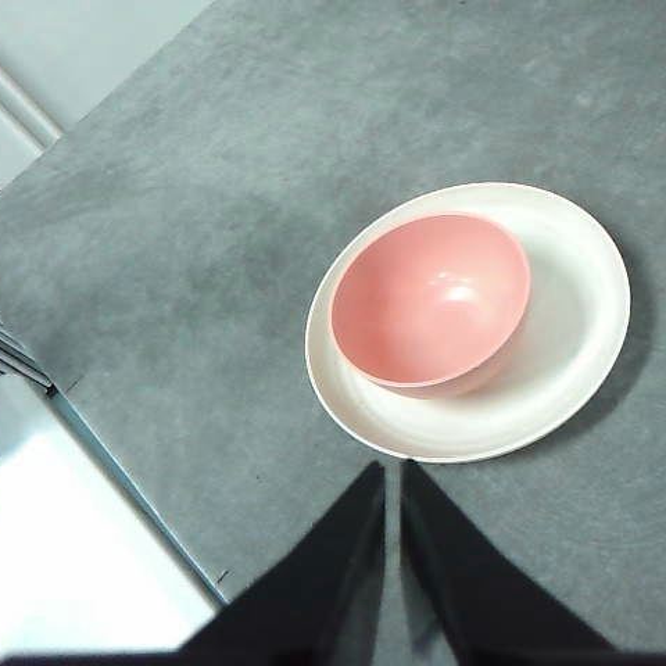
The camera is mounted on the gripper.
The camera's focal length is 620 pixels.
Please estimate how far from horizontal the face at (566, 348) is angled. approximately 3°
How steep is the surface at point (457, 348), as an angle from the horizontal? approximately 8°
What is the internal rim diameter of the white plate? approximately 19.3 cm
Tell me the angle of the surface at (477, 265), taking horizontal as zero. approximately 58°
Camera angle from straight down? approximately 40°
